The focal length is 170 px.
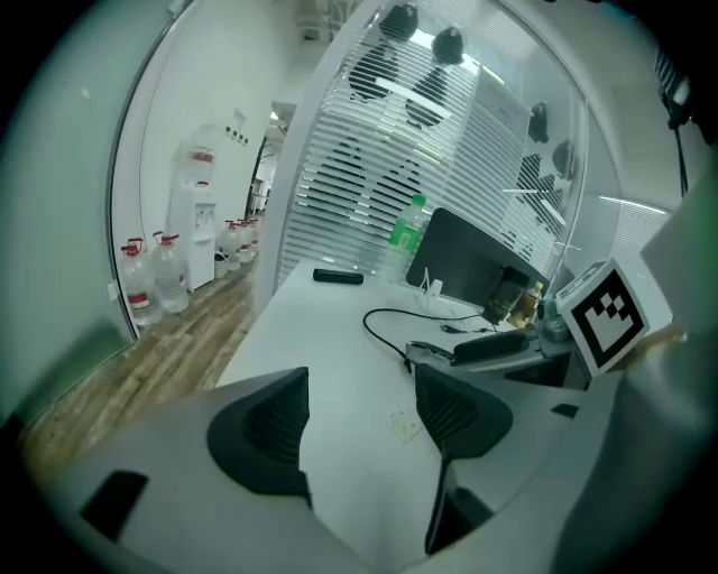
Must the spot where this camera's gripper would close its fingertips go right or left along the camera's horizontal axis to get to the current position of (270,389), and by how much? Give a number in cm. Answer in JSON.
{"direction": "left", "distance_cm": 4.4}

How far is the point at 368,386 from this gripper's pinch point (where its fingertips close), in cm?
7.4

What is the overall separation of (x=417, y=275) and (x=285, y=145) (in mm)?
488

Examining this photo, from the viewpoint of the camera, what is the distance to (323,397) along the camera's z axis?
0.136 m

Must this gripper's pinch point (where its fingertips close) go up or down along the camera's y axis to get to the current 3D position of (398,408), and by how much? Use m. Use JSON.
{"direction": "down", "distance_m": 0.070}

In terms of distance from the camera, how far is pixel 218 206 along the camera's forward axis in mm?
1313

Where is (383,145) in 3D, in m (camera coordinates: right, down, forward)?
(0.063, -0.382, 0.377)

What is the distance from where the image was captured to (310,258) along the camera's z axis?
1.519ft

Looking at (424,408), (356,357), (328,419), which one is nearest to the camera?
(424,408)

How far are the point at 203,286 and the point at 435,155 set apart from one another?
5.952 ft

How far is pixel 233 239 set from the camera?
1485 millimetres

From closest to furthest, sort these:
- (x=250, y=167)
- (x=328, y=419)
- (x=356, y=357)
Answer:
(x=328, y=419) → (x=356, y=357) → (x=250, y=167)

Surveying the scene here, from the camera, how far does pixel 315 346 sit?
18.9cm

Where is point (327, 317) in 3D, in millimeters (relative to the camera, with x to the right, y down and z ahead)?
(-48, 47, 246)

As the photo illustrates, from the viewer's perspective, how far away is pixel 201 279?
112.4 centimetres

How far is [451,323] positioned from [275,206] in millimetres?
517

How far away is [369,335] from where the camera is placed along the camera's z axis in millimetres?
241

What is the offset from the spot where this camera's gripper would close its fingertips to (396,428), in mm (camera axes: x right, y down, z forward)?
(26, 77, 16)

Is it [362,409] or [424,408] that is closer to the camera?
[424,408]

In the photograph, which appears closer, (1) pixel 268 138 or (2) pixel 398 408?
(2) pixel 398 408

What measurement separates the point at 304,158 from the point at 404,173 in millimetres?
268

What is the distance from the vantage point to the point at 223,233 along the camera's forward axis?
142.7 centimetres

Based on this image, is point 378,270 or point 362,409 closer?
point 362,409

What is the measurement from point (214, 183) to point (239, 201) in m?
0.725

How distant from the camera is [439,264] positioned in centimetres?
46.7

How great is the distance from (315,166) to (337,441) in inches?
20.32

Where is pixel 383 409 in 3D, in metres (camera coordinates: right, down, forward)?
(0.023, 0.119, 0.142)
